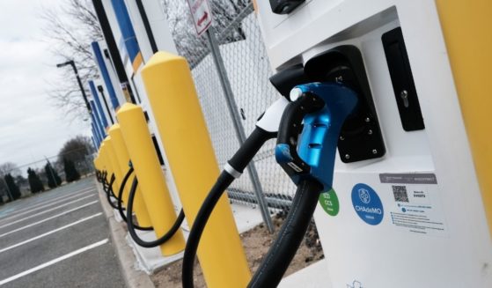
What's the depth to the round sticker on charger @ x=367, y=203 (cm)? Digits only.
111.3
What is the distance between the camera and the surface at x=316, y=38 (cm)? Digits only.
108.8
the blue and black charging nozzle @ x=313, y=130 further than 200 centimeters from cam
Write 1 for yes and 0 for no.
0
Is the surface at x=358, y=71 less than 200 centimeters from the camera? Write 1 for yes and 0 for no.
1
i need the depth for the surface at x=318, y=20
I need it in cm. Digits only.
107.5
Now find how far the round sticker on charger @ x=367, y=203 is from the blue and black charging nozzle @ x=313, y=130. I need it in cm. Digits only.
20.5
